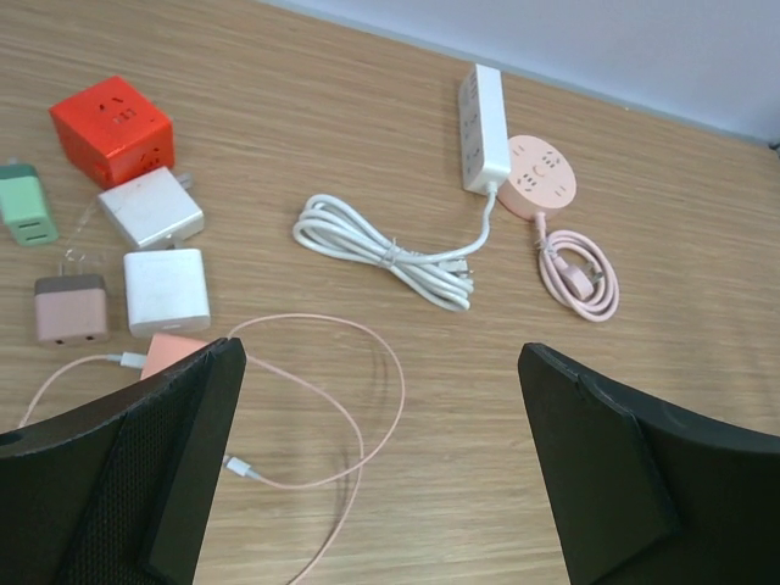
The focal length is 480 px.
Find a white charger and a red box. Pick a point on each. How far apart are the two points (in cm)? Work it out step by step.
White charger: pixel (166, 289), depth ≈ 34.1 cm
Red box: pixel (115, 134), depth ≈ 34.3 cm
Offset across the image ≈ 11.9 cm
Depth offset = 34.3 − 34.1 = 0.2 cm
Distance = √(offset across the image² + depth offset²) = √(11.9² + 0.2²) = 11.9 cm
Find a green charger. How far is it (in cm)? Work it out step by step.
Position in the image: (26, 210)
Edges: (9, 164), (36, 244)
Size in the image = √((36 − 9)² + (244 − 164)²) = 84 px
Actual size ≈ 5.6 cm
Depth = focal length × actual size / size in the image = 480 × 5.6 / 84 = 32.0 cm
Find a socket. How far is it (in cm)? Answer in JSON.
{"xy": [485, 165], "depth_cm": 48.2}
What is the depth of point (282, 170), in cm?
45.2
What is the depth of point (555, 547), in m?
0.396
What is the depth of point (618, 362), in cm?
50.1
